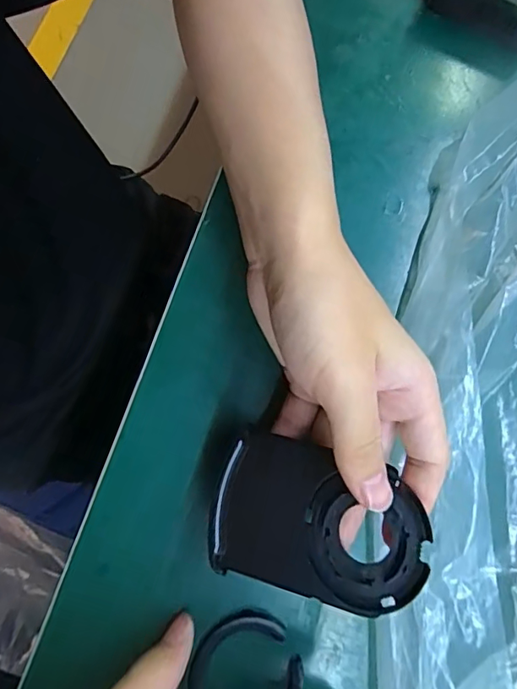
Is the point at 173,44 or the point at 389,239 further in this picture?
the point at 173,44

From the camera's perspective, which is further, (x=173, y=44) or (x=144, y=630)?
(x=173, y=44)

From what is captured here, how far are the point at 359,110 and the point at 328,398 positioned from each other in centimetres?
19.3

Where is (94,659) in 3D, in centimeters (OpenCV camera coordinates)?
(-7.1, 13.0, 24.6)

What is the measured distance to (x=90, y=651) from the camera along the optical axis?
0.811 feet

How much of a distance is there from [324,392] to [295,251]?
2.27 inches

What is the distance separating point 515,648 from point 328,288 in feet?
0.593

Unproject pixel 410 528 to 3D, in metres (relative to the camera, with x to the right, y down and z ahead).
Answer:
(0.063, 0.070, 0.215)

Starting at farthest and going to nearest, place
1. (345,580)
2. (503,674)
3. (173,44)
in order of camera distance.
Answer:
(173,44)
(503,674)
(345,580)

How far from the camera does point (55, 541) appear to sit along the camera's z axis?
2.326ft

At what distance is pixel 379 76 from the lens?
0.903ft

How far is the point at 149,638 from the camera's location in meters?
0.252

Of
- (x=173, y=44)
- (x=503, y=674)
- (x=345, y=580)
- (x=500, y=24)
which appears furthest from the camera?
(x=173, y=44)

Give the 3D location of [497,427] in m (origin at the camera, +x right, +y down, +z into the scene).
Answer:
(0.121, 0.037, 0.250)

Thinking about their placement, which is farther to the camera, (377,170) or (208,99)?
(377,170)

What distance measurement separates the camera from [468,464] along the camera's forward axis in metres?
0.243

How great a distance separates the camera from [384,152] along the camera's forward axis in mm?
271

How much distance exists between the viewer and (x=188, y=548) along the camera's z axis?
0.872 ft

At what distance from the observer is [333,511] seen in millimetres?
222

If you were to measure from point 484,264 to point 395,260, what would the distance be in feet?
0.162

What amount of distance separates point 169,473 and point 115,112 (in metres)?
0.395

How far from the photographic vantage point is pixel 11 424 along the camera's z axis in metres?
0.454

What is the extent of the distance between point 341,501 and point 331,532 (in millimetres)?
13
